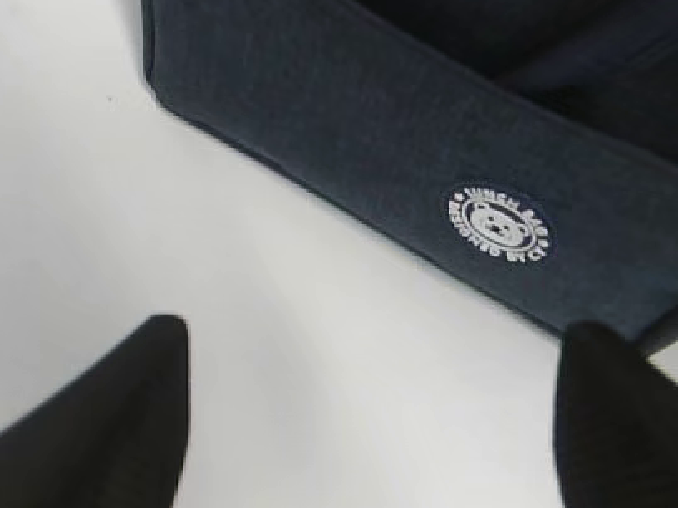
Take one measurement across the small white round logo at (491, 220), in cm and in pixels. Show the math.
True size ~ 3.5 cm
Opposite edges: (448, 202), (550, 246)
Size in the image = sqrt((550 - 448)**2 + (246 - 202)**2) = 111 px
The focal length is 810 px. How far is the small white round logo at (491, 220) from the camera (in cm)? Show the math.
Distance = focal length * true size / size in the image = 810 * 3.5 / 111 = 25.5 cm
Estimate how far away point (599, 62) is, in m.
0.201
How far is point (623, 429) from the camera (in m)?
0.094
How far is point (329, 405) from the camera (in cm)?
29.9
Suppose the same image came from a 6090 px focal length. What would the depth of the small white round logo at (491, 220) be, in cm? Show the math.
Distance = focal length * true size / size in the image = 6090 * 3.5 / 111 = 192.0 cm
